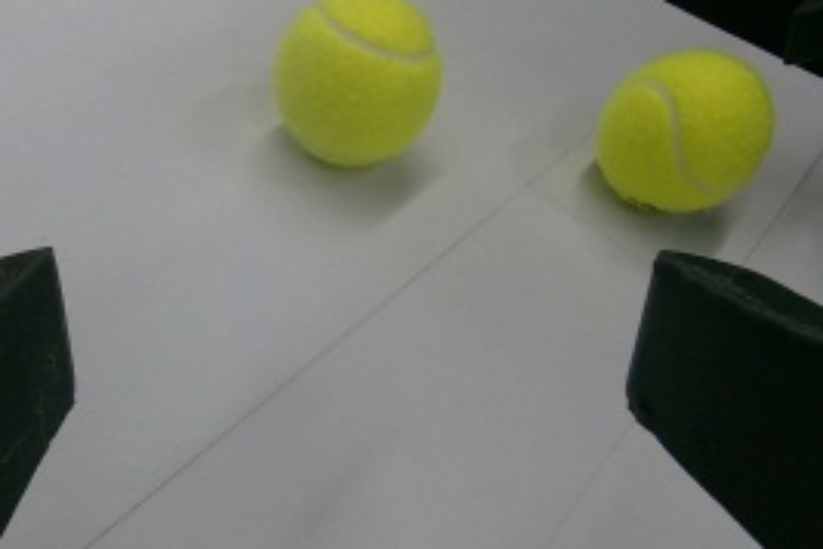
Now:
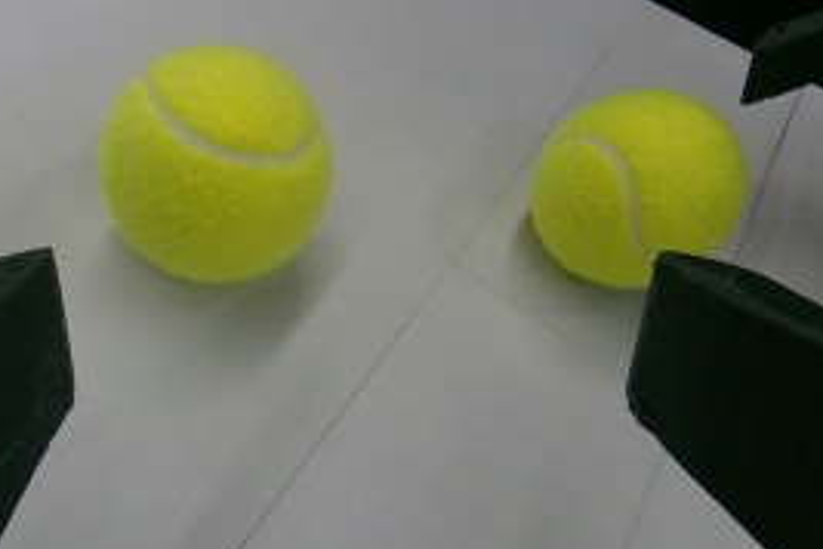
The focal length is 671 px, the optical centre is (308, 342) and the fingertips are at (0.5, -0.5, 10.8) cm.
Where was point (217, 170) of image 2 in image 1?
[362, 58]
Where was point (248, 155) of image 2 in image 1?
[384, 51]
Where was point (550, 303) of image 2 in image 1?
[606, 221]
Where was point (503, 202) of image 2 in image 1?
[576, 150]
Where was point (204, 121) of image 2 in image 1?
[357, 26]
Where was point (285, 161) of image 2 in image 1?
[410, 61]
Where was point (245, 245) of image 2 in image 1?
[374, 118]
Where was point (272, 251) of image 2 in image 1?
[393, 128]
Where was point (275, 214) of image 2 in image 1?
[399, 98]
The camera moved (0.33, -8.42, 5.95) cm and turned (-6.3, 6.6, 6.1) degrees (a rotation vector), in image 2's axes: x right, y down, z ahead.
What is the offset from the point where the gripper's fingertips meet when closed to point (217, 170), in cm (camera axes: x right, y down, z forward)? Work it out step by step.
Same point in image 1: (362, 58)
Lens distortion: small
Without the rotation = (362, 58) rotated by (6.3, -6.6, -6.1) degrees = (249, -34)
Shift in y = -34 - 170 = -204 px
Pixels from centre = -34 - 342 = -376 px
Depth = (focal length · move down - pixels from centre · move ahead) / shift = (671 · (-8.42) - (-376) · 5.95) / (-204) = (-5649.82 - (-2237.2)) / (-204) = -3412.62 / (-204) = 16.7 cm
Right of the camera = (x - centre x) · depth / focal length = (217 - 308) · 16.7 / 671 = -2.3 cm
Down from the camera = (y - centre y) · depth / focal length = (170 - 342) · 16.7 / 671 = -4.3 cm
From the fingertips = (right, down, depth) - fingertips = (-2.3, -4.3, 16.7) - (0.5, -0.5, 10.8) = (-2.8, -3.8, 5.9) cm
Is that point where the fingertips would close? no
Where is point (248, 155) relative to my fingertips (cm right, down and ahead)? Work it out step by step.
Same point in image 1: (384, 51)
Lens distortion: small
Without the rotation = (384, 51) rotated by (6.3, -6.6, -6.1) degrees = (272, -43)
Shift in y = -43 - 155 = -198 px
Pixels from centre = -43 - 342 = -385 px
Depth = (focal length · move down - pixels from centre · move ahead) / shift = (671 · (-8.42) - (-385) · 5.95) / (-198) = (-5649.82 - (-2290.75)) / (-198) = -3359.07 / (-198) = 17.0 cm
Right of the camera = (x - centre x) · depth / focal length = (248 - 308) · 17.0 / 671 = -1.5 cm
Down from the camera = (y - centre y) · depth / focal length = (155 - 342) · 17.0 / 671 = -4.7 cm
From the fingertips = (right, down, depth) - fingertips = (-1.5, -4.7, 17.0) - (0.5, -0.5, 10.8) = (-2.0, -4.2, 6.2) cm
Is that point where the fingertips would close? no
